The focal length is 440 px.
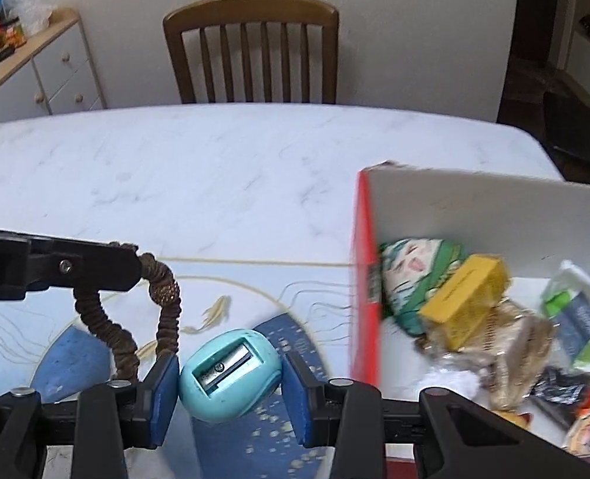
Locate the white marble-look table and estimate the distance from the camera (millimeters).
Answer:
(176,172), 500 millimeters

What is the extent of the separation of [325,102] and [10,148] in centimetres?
80.7

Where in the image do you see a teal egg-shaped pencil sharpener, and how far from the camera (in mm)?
[232,377], 127 mm

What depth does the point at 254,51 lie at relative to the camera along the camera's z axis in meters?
1.116

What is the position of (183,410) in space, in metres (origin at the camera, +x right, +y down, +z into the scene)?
(-0.079, 0.125, 0.297)

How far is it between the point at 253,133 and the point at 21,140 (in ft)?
1.256

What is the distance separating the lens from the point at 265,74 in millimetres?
1141

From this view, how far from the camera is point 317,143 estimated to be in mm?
537

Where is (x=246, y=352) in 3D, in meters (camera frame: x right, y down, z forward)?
(-0.014, 0.035, 0.132)

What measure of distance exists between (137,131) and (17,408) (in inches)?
22.18

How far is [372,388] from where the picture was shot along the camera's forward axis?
0.096 metres

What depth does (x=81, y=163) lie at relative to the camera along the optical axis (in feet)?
1.737

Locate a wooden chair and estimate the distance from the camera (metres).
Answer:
[253,10], 1.007 metres

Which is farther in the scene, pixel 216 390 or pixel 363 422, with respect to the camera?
pixel 216 390

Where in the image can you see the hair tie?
(170, 318)

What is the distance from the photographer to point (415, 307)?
328 millimetres

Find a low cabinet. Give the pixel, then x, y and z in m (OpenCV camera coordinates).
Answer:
[44,66], at (-0.620, -0.455, 0.929)

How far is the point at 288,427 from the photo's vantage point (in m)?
0.289

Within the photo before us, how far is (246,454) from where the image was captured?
0.900ft

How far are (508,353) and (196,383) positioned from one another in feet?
0.806

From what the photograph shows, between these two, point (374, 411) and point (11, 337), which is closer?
point (374, 411)

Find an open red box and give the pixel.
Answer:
[363, 290]

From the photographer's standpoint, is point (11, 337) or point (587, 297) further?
point (11, 337)
